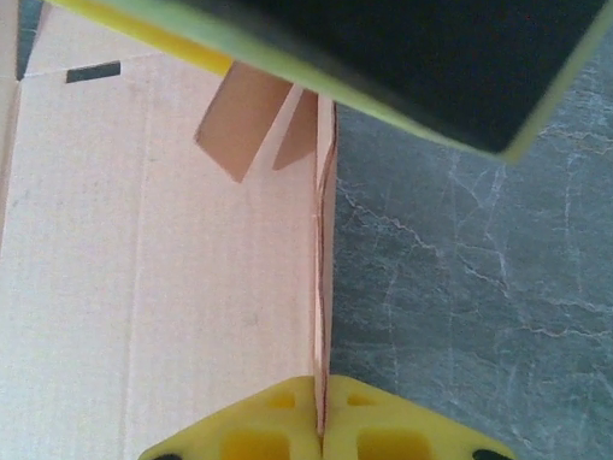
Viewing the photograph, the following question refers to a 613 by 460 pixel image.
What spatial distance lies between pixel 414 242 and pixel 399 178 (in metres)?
0.03

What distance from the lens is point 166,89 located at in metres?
0.14

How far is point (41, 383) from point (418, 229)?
0.12 m

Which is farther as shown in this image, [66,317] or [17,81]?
[17,81]

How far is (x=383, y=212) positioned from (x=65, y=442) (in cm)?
11.3

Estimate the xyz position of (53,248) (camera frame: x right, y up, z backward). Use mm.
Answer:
(-70, -5, -132)

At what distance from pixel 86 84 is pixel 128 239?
0.169ft

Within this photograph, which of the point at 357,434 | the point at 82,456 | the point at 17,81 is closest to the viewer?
the point at 357,434

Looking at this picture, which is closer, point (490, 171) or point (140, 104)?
point (140, 104)

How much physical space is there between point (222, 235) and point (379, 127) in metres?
0.08

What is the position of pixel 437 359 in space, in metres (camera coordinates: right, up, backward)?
(0.040, -0.040, -0.143)

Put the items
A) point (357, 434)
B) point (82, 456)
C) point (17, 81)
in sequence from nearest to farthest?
point (357, 434), point (82, 456), point (17, 81)

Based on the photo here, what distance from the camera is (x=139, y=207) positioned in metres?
0.13

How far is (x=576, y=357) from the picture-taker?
140 millimetres

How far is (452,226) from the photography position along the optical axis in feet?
0.52

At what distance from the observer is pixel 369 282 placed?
0.15 m

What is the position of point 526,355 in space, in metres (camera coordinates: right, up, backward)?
(0.067, -0.038, -0.141)

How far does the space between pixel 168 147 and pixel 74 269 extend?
42 mm

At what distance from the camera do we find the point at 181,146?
0.13 meters

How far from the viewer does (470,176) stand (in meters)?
0.16

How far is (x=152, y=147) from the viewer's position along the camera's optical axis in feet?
0.44

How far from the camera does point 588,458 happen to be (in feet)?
0.43

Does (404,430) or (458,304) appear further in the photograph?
(458,304)
